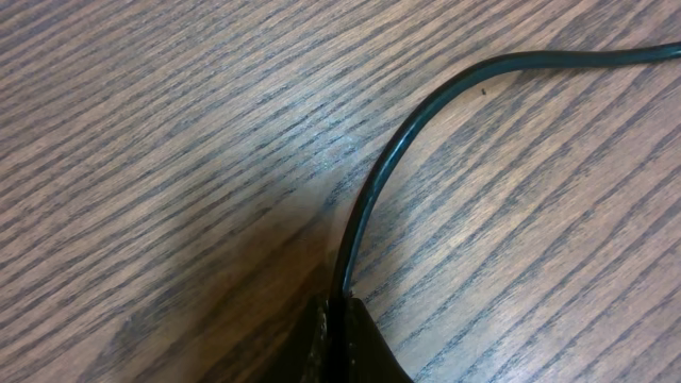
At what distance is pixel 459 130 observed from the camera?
4.17 inches

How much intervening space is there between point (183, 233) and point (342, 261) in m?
0.046

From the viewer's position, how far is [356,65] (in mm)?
105

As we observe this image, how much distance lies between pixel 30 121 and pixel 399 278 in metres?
0.115

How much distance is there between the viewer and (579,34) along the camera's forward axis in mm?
111

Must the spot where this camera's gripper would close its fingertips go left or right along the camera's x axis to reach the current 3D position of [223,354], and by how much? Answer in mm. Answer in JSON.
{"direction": "left", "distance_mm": 32}

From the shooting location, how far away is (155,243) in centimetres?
9.7

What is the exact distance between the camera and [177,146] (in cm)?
10.0

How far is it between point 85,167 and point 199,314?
0.173 ft

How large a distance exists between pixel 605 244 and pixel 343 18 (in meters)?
0.107

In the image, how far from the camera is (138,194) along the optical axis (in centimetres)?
9.8

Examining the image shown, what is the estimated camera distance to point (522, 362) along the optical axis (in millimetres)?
103

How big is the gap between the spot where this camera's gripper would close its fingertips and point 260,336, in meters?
0.023

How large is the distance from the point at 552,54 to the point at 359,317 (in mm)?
99

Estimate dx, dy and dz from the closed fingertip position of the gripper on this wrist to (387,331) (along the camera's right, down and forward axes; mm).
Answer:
(14, 7, 5)

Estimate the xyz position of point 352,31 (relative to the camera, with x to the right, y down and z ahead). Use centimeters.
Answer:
(0.3, -4.9, 10.6)

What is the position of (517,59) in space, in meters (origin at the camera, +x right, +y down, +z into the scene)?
(0.055, -0.041, 0.107)

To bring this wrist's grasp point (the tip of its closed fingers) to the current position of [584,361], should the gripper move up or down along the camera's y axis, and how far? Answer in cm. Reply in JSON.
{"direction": "down", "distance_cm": 1.8}

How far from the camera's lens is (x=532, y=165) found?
0.107 meters

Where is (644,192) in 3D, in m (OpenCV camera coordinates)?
(0.096, 0.000, 0.109)

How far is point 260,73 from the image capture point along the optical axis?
0.103 meters
